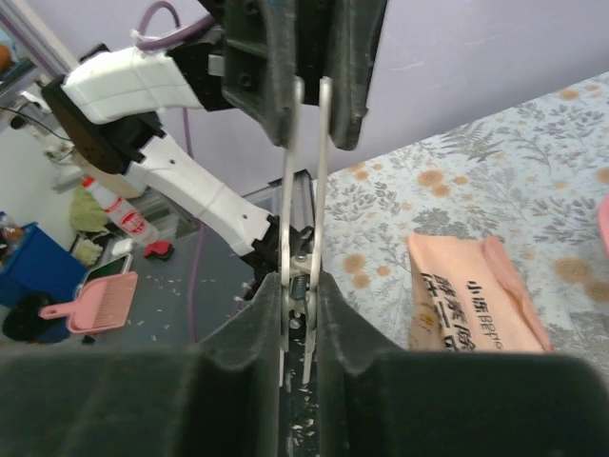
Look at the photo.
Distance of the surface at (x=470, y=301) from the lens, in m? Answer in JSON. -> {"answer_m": 0.354}
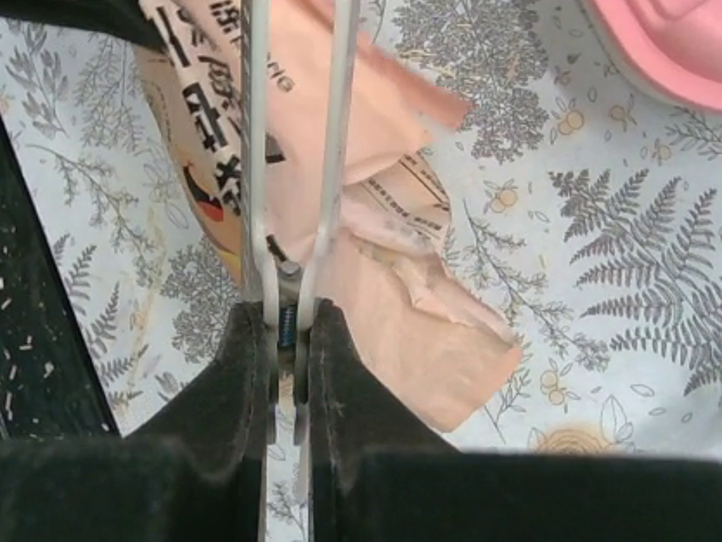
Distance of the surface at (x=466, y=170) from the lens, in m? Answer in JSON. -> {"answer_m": 0.405}
